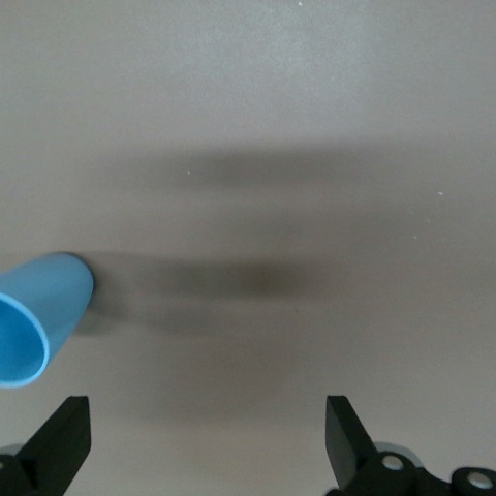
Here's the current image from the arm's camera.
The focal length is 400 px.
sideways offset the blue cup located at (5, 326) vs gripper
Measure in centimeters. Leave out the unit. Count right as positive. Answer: -18.2
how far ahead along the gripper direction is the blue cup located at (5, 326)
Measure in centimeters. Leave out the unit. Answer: 16.9
